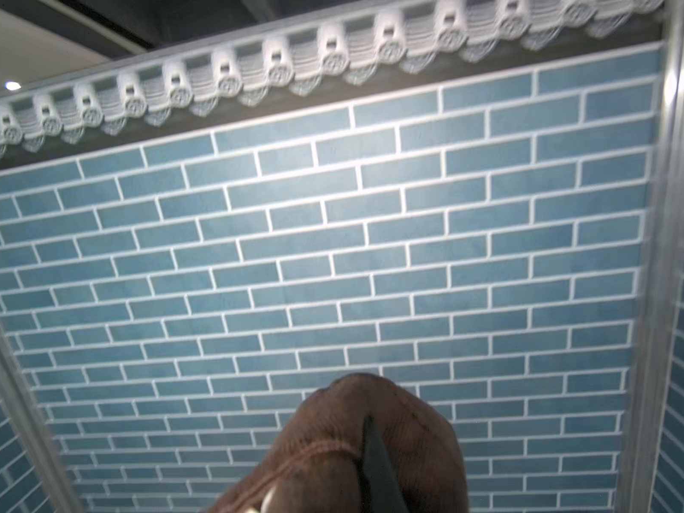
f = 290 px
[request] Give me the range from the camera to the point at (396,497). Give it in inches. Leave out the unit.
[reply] 2.4
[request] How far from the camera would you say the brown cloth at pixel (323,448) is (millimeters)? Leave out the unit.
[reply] 70
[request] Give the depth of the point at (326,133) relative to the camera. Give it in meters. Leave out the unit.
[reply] 0.436
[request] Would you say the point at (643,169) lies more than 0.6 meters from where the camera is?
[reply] No.
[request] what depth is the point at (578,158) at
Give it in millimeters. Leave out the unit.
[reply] 400
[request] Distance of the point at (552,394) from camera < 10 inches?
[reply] No.
